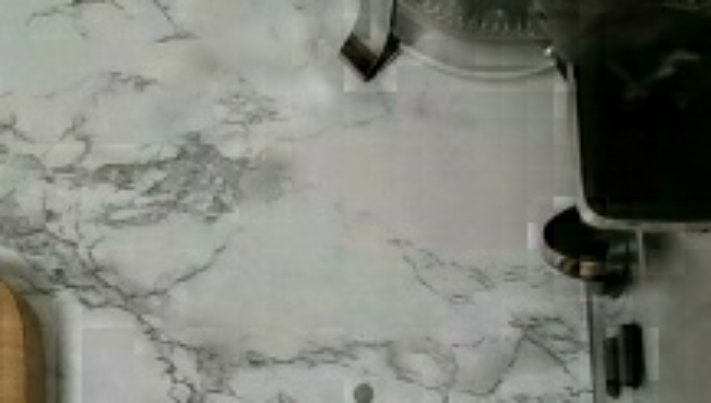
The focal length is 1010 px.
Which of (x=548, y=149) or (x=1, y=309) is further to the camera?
(x=548, y=149)

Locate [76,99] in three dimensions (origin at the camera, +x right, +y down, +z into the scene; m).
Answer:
(-0.084, -0.030, 0.324)

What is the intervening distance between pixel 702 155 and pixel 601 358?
9.5 centimetres

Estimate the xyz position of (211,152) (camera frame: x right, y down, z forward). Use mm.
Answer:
(-44, -15, 320)

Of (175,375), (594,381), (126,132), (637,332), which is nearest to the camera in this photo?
(637,332)

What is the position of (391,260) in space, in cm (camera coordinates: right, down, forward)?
(1.1, 1.8, 31.0)

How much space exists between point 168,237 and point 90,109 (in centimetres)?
4.8

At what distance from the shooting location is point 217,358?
298 millimetres

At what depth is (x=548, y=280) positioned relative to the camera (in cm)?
30.9

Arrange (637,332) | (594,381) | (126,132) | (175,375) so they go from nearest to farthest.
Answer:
(637,332)
(594,381)
(175,375)
(126,132)

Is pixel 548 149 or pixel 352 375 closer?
pixel 352 375

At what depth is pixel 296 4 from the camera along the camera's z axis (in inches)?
13.29

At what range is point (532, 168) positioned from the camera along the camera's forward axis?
321 millimetres

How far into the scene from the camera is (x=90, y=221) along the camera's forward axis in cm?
31.1

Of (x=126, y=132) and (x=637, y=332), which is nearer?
(x=637, y=332)

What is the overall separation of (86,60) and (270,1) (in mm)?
60

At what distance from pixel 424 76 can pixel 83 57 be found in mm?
105

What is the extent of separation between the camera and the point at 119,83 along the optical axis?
326 mm

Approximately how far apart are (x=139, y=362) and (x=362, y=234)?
0.075 metres

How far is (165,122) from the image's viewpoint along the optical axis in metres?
0.322

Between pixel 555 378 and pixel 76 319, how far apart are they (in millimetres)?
141

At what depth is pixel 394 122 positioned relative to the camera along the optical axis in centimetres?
32.5

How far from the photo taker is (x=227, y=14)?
33.5 centimetres
